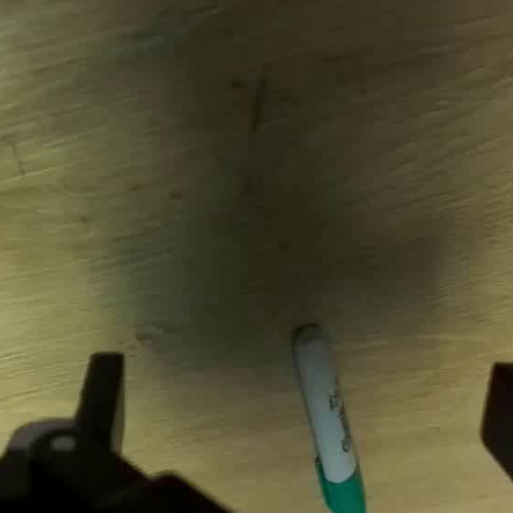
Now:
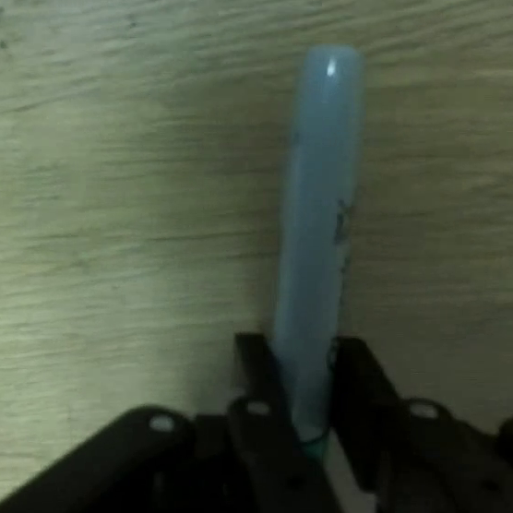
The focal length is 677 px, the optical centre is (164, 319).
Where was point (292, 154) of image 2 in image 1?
[323, 406]
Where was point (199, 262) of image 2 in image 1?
[263, 431]
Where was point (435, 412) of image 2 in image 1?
on the gripper
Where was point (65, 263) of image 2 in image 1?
[186, 441]
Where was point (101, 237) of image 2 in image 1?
[207, 427]
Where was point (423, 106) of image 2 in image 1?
[382, 355]
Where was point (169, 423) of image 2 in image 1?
on the gripper
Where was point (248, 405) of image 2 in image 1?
on the gripper
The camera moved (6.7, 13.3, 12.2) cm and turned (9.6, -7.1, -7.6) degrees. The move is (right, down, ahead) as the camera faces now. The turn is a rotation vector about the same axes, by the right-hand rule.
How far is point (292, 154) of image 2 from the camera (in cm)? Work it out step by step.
In image 1: (323, 406)
Lens distortion: small
Without the rotation = (323, 406) rotated by (-9.6, 7.1, 7.6) degrees = (401, 559)
Parallax in y = 559 - 154 = 405 px
Pixels from centre = 559 - 319 = 240 px
Depth = (focal length · move down - pixels from centre · move ahead) / parallax = (677 · 13.3 - 240 · 12.2) / 405 = (9004.1 - 2928) / 405 = 6076.1 / 405 = 15.0 cm
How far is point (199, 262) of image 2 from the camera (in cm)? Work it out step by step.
In image 1: (263, 431)
Lens distortion: small
Without the rotation = (263, 431) rotated by (-9.6, 7.1, 7.6) degrees = (332, 575)
Parallax in y = 575 - 262 = 313 px
Pixels from centre = 575 - 319 = 256 px
Depth = (focal length · move down - pixels from centre · move ahead) / parallax = (677 · 13.3 - 256 · 12.2) / 313 = (9004.1 - 3123.2) / 313 = 5880.9 / 313 = 18.8 cm
